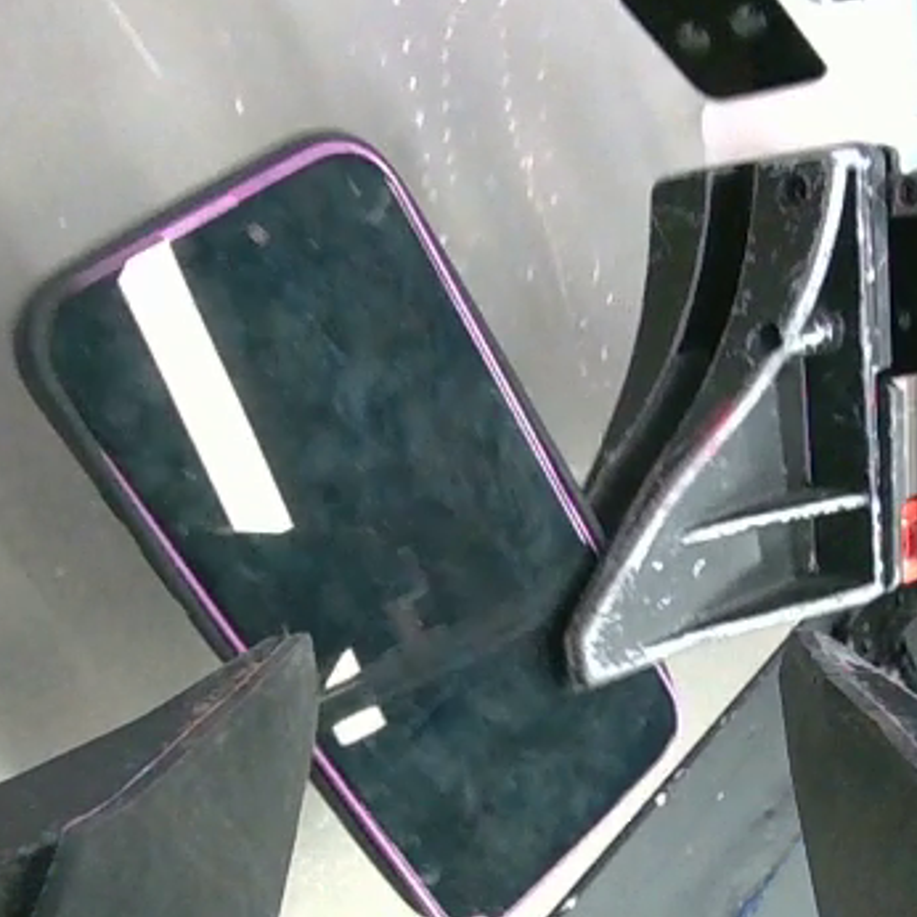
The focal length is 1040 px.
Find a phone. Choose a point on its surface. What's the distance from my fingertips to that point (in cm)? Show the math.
Where the fingertips would meet: pixel (544, 660), depth ≈ 14.9 cm
Phone: pixel (274, 377), depth ≈ 18.0 cm
Ahead = object depth − fingertip depth = 18.0 − 14.9 = 3.1 cm
Right of the fingertips ≈ -4.7 cm
Down from the fingertips ≈ -4.5 cm
Distance = √(ahead² + right² + down²) = √(3.1² + (-4.7)² + (-4.5)²) = 7.2 cm
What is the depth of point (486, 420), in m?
0.20
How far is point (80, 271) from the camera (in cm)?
16.2
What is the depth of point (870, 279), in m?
0.23
